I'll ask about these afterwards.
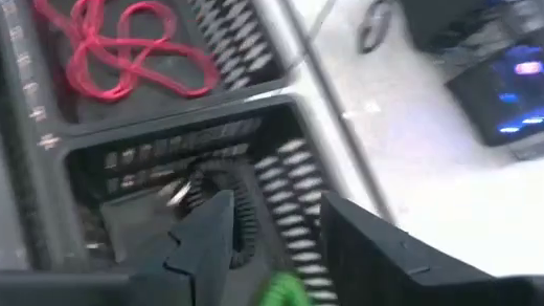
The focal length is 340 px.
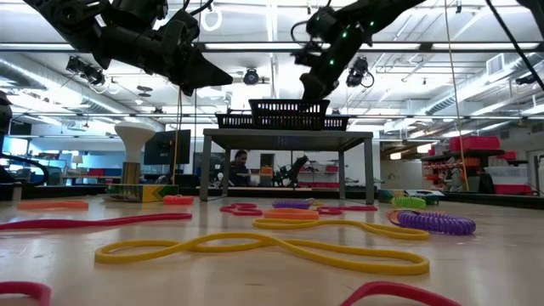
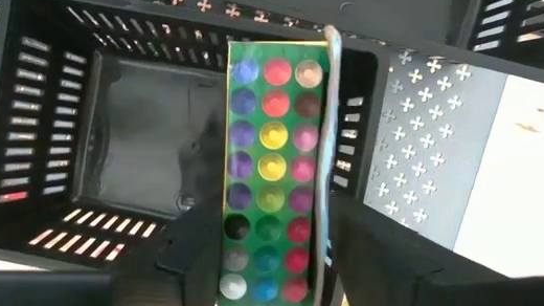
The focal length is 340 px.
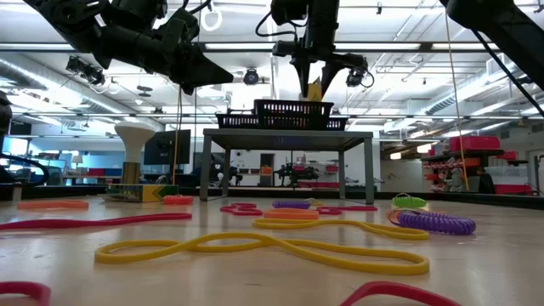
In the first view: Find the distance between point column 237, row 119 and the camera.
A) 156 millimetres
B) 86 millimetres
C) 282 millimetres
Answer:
A
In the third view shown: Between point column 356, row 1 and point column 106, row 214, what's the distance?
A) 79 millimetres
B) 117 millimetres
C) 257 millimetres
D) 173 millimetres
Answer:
D
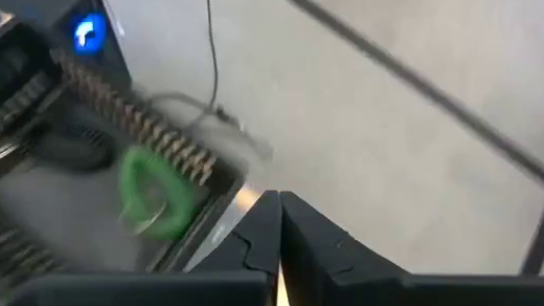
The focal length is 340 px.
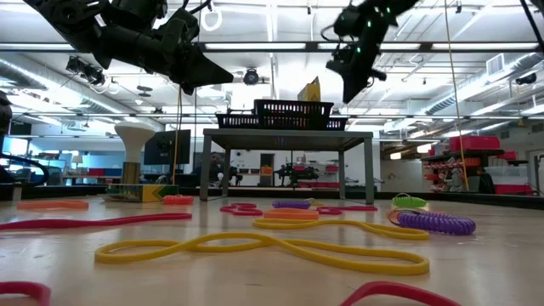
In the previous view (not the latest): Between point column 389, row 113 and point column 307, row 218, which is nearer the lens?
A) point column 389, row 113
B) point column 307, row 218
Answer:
B
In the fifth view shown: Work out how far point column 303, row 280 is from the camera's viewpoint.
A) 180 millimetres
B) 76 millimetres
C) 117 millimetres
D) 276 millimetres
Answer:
B
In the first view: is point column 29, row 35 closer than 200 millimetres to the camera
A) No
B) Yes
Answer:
B
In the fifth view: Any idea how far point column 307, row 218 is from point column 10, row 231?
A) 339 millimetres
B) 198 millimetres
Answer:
B
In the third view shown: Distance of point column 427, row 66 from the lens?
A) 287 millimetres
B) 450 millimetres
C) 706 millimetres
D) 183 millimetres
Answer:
D
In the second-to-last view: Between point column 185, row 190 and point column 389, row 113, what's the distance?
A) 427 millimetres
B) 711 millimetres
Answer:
A
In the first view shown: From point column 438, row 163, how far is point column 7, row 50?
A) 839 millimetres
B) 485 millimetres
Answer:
B
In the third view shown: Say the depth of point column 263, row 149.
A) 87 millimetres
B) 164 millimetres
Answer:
A
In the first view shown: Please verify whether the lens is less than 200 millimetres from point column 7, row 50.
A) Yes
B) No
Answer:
A
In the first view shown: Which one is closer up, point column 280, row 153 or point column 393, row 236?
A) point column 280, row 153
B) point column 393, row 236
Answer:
B
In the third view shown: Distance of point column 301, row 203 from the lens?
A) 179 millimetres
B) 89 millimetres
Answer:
B
